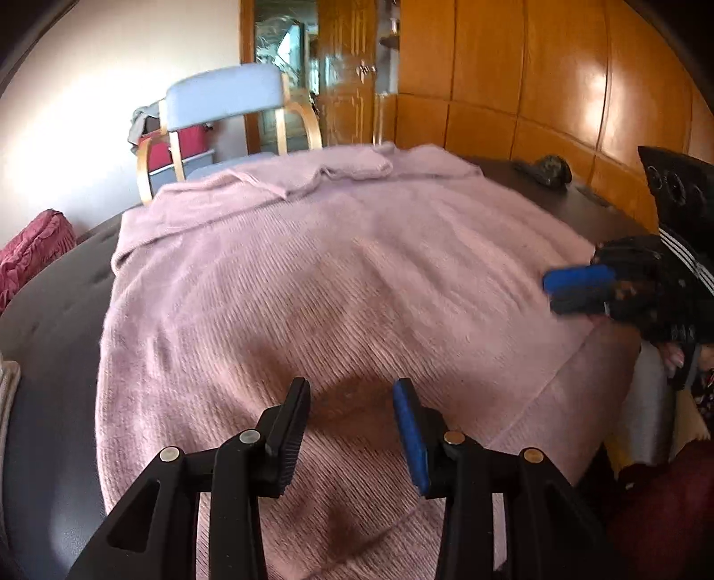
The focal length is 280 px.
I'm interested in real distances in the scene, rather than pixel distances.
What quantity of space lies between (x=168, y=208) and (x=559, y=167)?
83.6 cm

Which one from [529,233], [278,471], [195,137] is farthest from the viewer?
[195,137]

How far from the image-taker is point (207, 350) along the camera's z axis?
0.483 ft

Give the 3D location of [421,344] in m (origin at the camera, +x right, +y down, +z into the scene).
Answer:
(0.038, 0.018, 0.148)

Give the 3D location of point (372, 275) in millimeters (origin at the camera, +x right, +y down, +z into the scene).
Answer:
(14, -25, 188)

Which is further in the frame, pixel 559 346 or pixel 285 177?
pixel 285 177

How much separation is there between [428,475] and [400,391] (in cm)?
4.3

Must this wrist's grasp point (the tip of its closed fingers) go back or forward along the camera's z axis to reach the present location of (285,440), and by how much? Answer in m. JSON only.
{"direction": "back", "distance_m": 0.050}

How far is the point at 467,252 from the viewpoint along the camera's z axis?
0.205 meters

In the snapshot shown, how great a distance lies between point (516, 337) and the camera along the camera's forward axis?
0.479 feet

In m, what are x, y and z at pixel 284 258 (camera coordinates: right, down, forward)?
(-0.053, -0.040, 0.206)

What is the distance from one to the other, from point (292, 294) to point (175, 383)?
0.095 m

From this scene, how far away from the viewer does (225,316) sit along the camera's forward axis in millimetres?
166

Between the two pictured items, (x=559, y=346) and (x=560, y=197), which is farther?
(x=560, y=197)

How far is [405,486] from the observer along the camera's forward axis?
100mm

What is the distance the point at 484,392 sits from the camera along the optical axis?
0.125 metres

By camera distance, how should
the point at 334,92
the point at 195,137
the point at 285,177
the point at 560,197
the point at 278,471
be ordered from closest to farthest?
the point at 278,471 < the point at 285,177 < the point at 560,197 < the point at 195,137 < the point at 334,92

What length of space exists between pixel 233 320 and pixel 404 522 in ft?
0.485

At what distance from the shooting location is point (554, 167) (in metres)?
0.500

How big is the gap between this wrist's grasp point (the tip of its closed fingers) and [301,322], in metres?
0.051

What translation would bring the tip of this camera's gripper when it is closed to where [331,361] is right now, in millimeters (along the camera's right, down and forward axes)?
(-11, -8, 13)

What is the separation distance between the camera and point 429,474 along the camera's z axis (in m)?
0.065

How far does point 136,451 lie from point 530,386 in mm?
219

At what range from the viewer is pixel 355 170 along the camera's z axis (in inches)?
11.30

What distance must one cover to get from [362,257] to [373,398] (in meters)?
0.111

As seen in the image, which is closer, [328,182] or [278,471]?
[278,471]

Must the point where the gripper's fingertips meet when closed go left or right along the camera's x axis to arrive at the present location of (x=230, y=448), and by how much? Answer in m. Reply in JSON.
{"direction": "left", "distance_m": 0.043}
